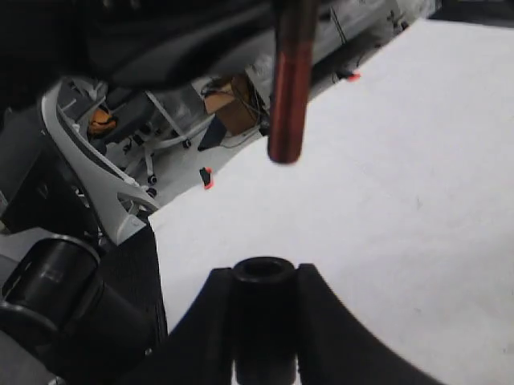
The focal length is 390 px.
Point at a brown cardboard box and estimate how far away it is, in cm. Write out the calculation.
Pixel: (236, 115)
Endpoints: (224, 84), (236, 134)
Size in the image = √((236 - 224)² + (134 - 84)²) = 51 px
Physical size ≈ 33.4 cm
Depth = focal length × physical size / size in the image = 390 × 33.4 / 51 = 255.4 cm
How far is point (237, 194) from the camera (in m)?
0.606
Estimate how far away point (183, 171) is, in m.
2.582
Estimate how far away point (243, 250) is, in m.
0.499
